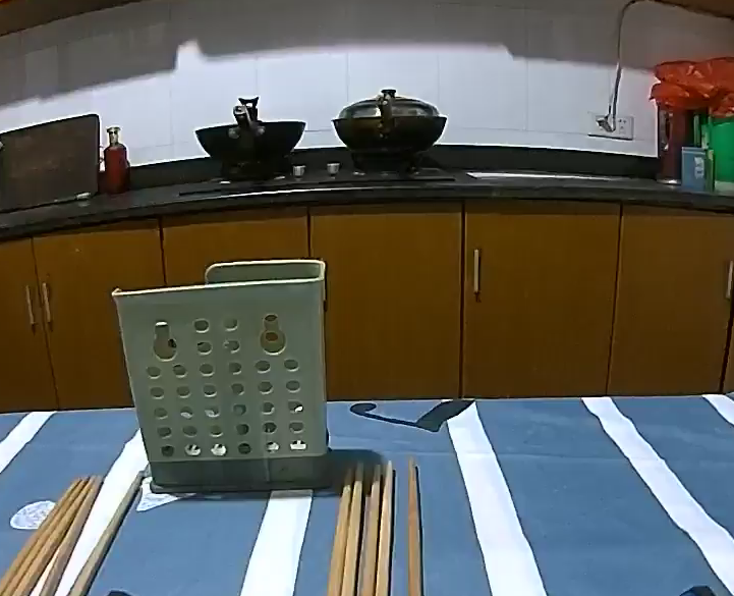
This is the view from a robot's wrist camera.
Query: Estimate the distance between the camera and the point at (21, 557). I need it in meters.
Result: About 0.32 m
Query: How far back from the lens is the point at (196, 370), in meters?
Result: About 0.39 m
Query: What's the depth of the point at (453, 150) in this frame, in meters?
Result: About 2.07 m
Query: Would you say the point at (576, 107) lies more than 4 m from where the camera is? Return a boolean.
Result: False
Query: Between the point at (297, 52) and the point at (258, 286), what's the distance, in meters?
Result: About 1.84 m
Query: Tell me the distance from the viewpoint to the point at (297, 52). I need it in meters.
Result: About 2.00 m
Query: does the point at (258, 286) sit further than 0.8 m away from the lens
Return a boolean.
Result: False
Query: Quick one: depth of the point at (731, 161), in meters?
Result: About 1.83 m
